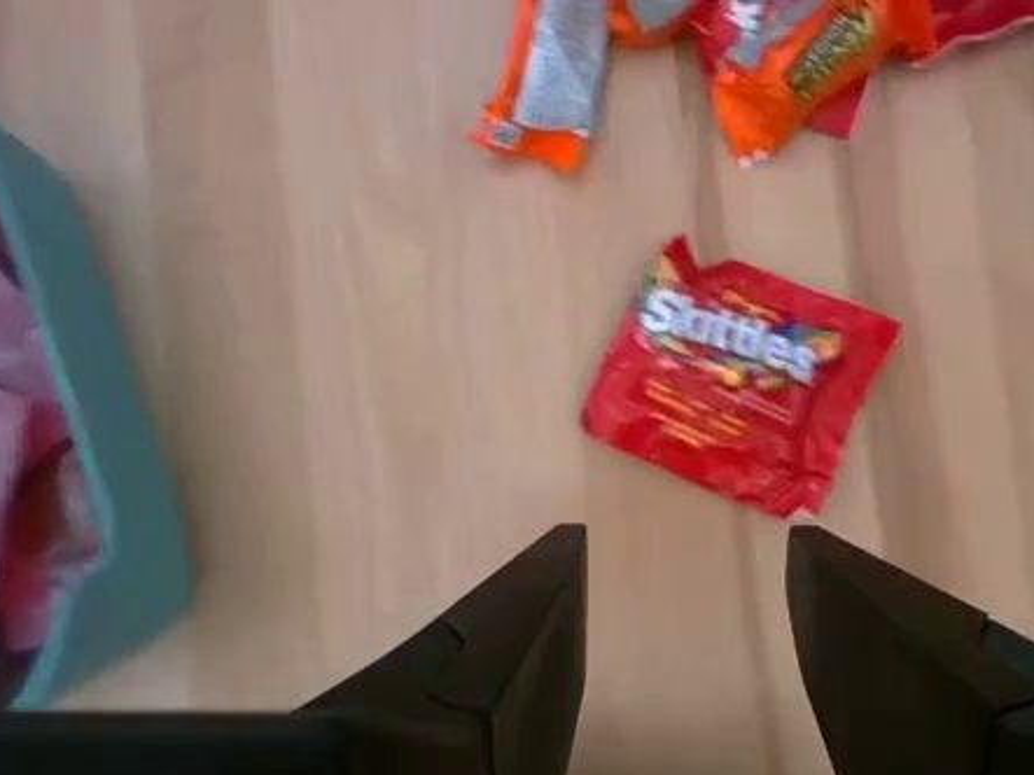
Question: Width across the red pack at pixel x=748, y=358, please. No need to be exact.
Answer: I'd put it at 8 centimetres.

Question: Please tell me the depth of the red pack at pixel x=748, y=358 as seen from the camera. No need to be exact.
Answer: It's about 24 centimetres away.

